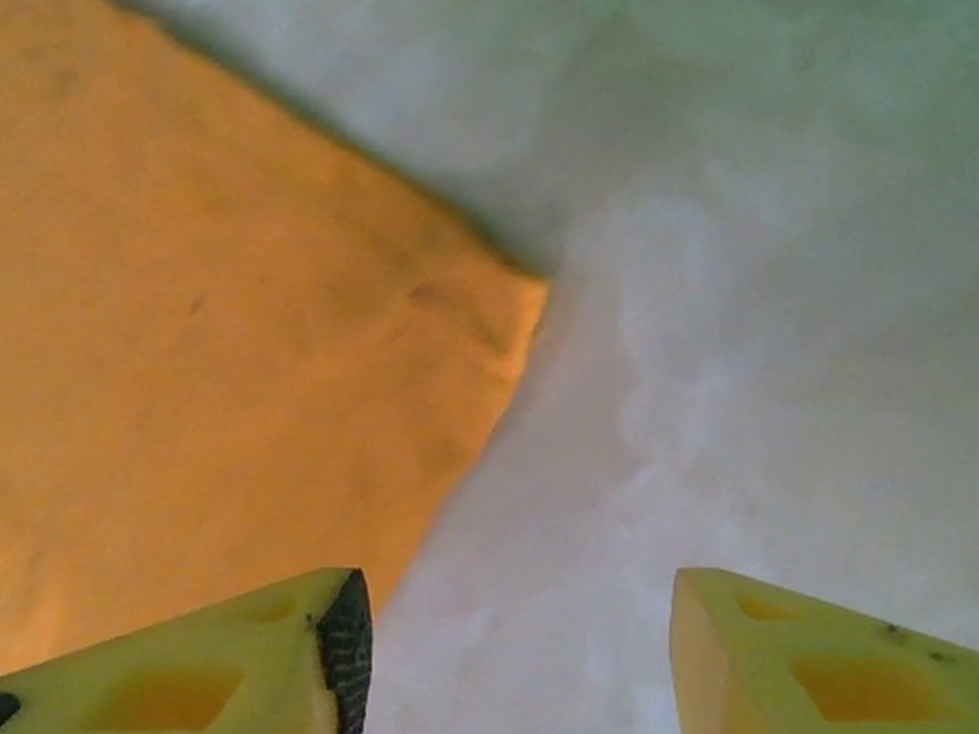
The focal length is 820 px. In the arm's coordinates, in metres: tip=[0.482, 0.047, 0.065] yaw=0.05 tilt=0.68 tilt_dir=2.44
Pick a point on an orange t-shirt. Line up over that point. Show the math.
Orange t-shirt: at (119, 310)
Spot straight below the gripper: (673, 506)
Error right in the picture ≈ -0.144 m
Error up in the picture ≈ 0.032 m
Picture right, in the arm's axes = (cos(yaw), sin(yaw)) = (cos(0.05), sin(0.05)) = (0.999, 0.050)
Picture up, in the arm's axes = (-sin(yaw), cos(yaw)) = (-0.050, 0.999)
Move = error right × picture right + error up × picture up = -0.144 × (0.999, 0.050) + 0.032 × (-0.050, 0.999) = (-0.145, 0.025) m
Target = tip + move = (0.482, 0.047) + (-0.145, 0.025) = (0.337, 0.072) m
Distance to move = √((-0.145)² + 0.025²) = 0.147 m
Lined up to begin with (within 0.02 m)? 0.147 ≥ 0.02, so no
